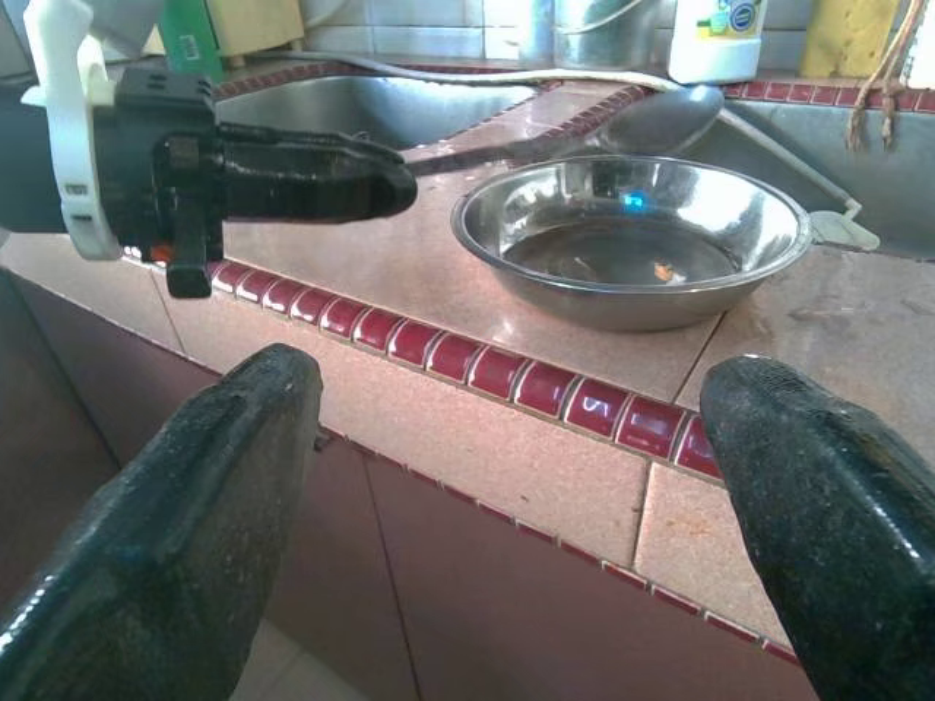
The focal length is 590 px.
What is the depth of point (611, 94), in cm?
56.4
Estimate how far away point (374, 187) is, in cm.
21.3
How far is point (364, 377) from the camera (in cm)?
25.9
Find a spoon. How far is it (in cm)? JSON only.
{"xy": [661, 124], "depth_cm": 55.7}
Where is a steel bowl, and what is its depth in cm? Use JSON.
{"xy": [615, 241], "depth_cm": 29.0}
